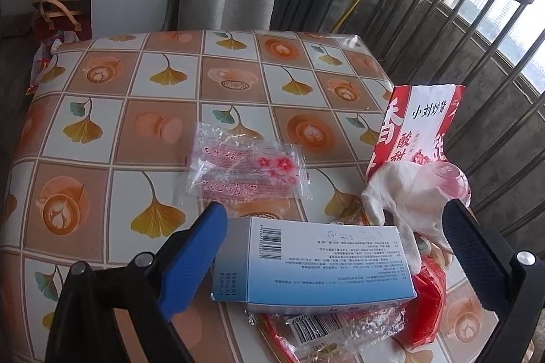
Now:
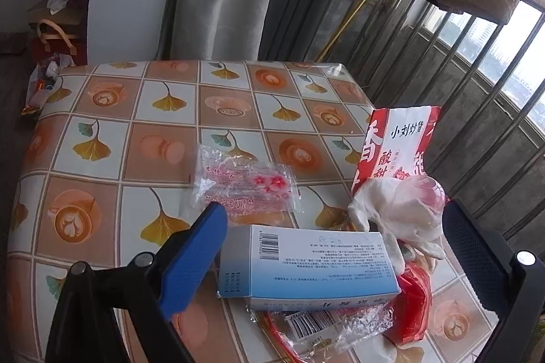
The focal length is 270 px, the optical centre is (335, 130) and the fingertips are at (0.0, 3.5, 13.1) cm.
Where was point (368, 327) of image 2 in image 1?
[377, 331]
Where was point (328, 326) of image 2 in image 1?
[334, 331]
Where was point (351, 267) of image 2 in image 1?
[363, 268]
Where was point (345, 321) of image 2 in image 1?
[353, 326]
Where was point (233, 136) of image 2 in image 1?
[237, 112]
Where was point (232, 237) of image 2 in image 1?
[231, 234]
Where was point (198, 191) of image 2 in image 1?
[195, 175]
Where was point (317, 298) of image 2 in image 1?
[323, 304]
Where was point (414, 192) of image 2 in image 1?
[433, 180]
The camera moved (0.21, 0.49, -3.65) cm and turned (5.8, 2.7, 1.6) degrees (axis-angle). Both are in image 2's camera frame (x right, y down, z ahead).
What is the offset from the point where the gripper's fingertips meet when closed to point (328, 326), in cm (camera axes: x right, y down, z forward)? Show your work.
Same point in image 1: (334, 331)
Lens distortion: significant, but it mostly cancels in the depth
Without the rotation = (334, 331) rotated by (-5.8, -2.7, -1.6) degrees = (327, 377)
Shift in y = 377 - 326 = 51 px
Pixels from centre = 377 - 130 = 247 px
Depth = (focal length × move down - pixels from centre × move ahead) / shift = (270 × 0.49 - 247 × (-3.65)) / 51 = (132.3 - (-901.55)) / 51 = 1033.85 / 51 = 20.3 cm
Right of the camera ≈ -0.7 cm
Down from the camera ≈ 18.3 cm
From the fingertips = (right, down, depth) - fingertips = (-0.7, 18.3, 20.3) - (0.0, 3.5, 13.1) = (-0.7, 14.8, 7.2) cm
Between the fingers? no
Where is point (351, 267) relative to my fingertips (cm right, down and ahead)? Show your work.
Same point in image 1: (363, 268)
Lens distortion: significant, but it mostly cancels in the depth
Without the rotation = (363, 268) rotated by (-5.8, -2.7, -1.6) degrees = (356, 303)
Shift in y = 303 - 267 = 36 px
Pixels from centre = 303 - 130 = 173 px
Depth = (focal length × move down - pixels from centre × move ahead) / shift = (270 × 0.49 - 173 × (-3.65)) / 36 = (132.3 - (-631.45)) / 36 = 763.75 / 36 = 21.2 cm
Right of the camera ≈ 1.4 cm
Down from the camera ≈ 11.9 cm
From the fingertips = (right, down, depth) - fingertips = (1.4, 11.9, 21.2) - (0.0, 3.5, 13.1) = (1.4, 8.4, 8.1) cm
Between the fingers? no
